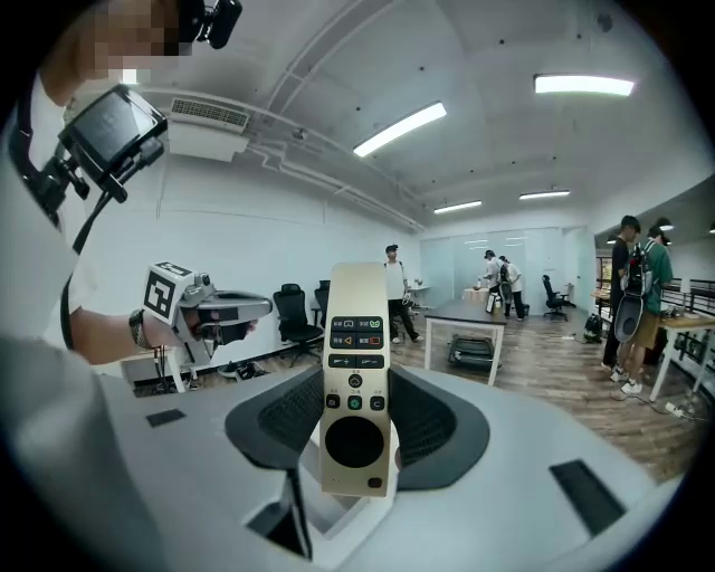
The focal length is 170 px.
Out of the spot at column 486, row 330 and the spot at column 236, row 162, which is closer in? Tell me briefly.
The nearer one is the spot at column 236, row 162.
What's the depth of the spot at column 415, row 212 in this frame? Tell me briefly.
5.44 m or so.
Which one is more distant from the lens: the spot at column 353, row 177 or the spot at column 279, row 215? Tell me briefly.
The spot at column 353, row 177 is farther.
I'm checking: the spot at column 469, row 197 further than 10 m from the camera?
no
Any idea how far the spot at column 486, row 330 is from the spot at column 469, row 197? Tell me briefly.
Around 4.14 m.
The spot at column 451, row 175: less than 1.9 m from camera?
no
